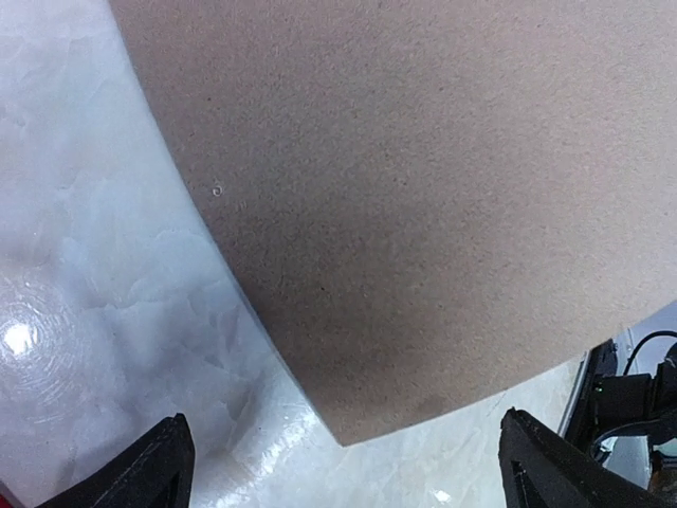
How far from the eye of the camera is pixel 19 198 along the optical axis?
0.314 ft

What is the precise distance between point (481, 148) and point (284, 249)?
0.237 ft

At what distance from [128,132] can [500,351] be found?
15.9 cm

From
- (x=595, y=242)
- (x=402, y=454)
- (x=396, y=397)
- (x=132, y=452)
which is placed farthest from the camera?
(x=402, y=454)

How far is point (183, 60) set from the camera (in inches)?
4.63

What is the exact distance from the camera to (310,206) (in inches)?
4.74

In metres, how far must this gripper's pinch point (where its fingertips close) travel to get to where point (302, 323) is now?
0.050

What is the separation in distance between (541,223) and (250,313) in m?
0.107

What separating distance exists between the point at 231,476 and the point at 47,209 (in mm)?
117

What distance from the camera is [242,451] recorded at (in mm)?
123

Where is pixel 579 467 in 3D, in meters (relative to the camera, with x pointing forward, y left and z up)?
(0.058, -0.050, -0.044)

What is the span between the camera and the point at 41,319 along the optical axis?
0.094 metres

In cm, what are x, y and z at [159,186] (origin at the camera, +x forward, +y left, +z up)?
(12.8, 6.8, 2.5)

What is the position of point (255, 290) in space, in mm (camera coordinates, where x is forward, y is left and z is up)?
(136, 31, -13)

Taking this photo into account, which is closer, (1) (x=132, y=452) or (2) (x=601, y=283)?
(1) (x=132, y=452)

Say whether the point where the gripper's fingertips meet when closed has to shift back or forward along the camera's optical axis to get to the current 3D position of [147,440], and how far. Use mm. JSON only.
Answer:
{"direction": "back", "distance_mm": 19}

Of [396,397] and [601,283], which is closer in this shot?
[601,283]

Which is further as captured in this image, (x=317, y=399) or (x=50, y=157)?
(x=317, y=399)

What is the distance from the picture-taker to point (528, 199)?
103 mm

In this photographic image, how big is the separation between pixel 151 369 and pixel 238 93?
98 mm

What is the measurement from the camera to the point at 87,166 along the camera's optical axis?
0.369 ft

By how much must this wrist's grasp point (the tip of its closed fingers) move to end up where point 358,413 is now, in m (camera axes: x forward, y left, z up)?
(0.045, -0.006, -0.012)

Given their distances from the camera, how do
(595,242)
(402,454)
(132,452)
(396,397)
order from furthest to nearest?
1. (402,454)
2. (396,397)
3. (595,242)
4. (132,452)

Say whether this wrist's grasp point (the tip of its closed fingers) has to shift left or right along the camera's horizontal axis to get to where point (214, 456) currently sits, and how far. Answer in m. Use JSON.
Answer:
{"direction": "left", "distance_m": 0.047}

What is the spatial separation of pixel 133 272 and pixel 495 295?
122mm

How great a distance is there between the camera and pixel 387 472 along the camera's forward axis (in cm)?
15.7

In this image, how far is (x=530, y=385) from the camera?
242mm
